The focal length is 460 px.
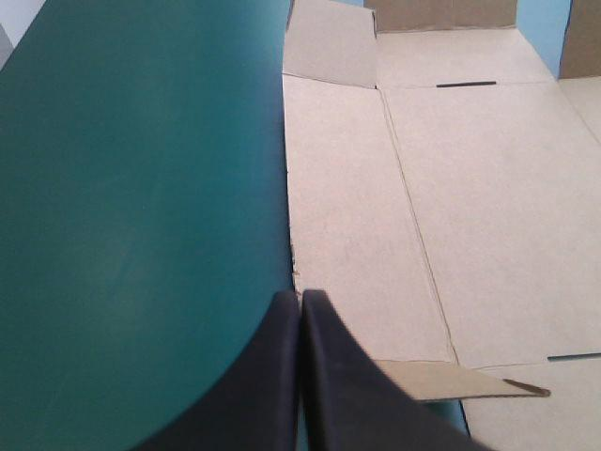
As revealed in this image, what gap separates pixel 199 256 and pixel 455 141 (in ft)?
0.82

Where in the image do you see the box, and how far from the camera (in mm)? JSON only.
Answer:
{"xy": [470, 216], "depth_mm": 366}

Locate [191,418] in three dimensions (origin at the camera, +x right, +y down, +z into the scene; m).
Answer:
(-0.015, 0.030, 0.066)

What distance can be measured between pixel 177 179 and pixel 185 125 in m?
0.07

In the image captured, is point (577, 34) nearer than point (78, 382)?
No

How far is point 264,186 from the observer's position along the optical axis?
395mm

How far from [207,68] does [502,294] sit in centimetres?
37.3

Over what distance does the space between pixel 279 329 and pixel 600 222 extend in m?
0.35

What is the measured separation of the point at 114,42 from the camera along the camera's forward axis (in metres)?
0.55

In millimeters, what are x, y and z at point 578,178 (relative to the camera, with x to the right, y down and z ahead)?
(233, -20, 388)

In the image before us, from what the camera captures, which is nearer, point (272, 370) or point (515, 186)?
point (272, 370)

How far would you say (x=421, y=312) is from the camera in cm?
31.5

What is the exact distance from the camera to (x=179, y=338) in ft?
1.01

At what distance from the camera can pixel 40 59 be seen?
53.3 centimetres

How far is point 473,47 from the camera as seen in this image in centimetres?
52.6

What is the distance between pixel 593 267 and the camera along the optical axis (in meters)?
0.33

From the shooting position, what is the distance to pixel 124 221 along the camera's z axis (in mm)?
376

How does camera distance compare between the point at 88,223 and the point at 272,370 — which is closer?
the point at 272,370
